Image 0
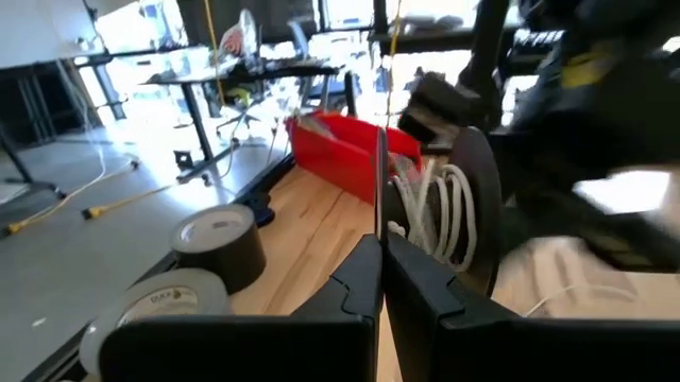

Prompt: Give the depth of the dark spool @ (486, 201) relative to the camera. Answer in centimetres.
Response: 12.5 centimeters

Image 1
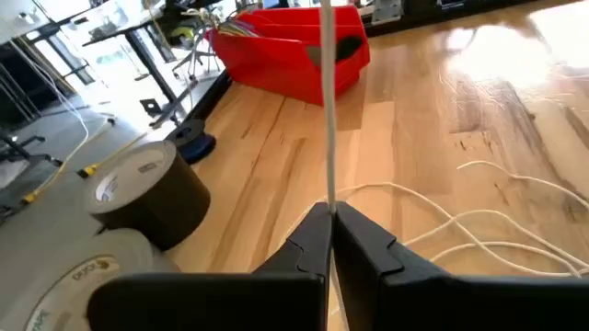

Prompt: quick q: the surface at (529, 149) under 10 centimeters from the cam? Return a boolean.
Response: false

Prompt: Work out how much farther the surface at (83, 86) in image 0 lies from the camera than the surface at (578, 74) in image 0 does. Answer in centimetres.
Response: 351.7 centimeters

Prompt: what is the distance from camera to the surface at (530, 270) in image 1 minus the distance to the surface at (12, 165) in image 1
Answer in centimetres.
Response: -255.2 centimeters

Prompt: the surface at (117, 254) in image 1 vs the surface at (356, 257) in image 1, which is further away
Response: the surface at (117, 254) in image 1

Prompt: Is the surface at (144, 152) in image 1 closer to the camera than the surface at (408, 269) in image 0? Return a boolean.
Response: false

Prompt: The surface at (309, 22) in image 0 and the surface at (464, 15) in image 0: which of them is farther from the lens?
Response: the surface at (309, 22) in image 0

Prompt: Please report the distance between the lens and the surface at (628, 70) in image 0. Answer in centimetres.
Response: 15.5 centimeters

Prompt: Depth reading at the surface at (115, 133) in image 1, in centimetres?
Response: 292.1 centimeters

